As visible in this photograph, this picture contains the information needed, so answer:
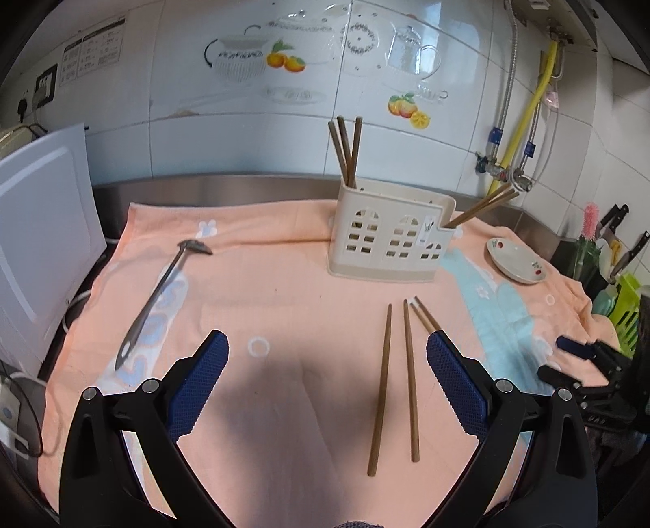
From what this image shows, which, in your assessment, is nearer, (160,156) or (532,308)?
(160,156)

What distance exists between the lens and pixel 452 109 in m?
0.41

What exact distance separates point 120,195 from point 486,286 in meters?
0.74

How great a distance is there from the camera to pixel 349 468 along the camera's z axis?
167 mm

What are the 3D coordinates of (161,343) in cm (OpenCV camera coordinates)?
(-18.8, 9.2, 22.8)

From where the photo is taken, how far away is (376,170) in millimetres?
469

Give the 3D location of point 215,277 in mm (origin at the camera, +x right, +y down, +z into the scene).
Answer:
(-163, 22, 338)

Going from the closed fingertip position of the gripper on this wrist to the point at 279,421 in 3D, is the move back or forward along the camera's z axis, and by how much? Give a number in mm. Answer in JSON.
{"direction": "forward", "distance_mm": 69}

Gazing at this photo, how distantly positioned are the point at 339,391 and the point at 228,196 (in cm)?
35.6

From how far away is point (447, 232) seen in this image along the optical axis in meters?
0.36

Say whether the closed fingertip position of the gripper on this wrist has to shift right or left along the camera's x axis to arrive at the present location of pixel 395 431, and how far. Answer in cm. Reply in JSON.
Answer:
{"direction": "right", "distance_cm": 6.9}

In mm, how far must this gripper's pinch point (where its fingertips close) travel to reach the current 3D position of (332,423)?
142

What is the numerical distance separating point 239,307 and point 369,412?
0.20m

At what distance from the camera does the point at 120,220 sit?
0.36 metres

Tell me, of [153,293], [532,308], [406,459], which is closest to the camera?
[406,459]

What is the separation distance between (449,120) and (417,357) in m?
0.47

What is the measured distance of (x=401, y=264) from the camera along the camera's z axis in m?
0.39

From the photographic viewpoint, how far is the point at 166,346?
0.745ft

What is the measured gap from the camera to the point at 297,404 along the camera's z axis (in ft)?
0.71

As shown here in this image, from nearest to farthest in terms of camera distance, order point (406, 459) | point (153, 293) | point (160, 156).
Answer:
1. point (406, 459)
2. point (153, 293)
3. point (160, 156)

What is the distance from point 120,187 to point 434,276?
608 millimetres

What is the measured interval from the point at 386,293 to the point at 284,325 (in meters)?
0.17

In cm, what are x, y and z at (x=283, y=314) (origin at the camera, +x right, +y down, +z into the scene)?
(-5.6, 6.7, 31.2)

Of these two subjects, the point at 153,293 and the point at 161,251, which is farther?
the point at 161,251

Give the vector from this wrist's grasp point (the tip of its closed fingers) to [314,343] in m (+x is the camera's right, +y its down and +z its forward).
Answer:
(-0.015, 0.061, 0.154)

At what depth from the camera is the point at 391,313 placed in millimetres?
344

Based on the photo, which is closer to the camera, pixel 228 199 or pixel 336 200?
pixel 228 199
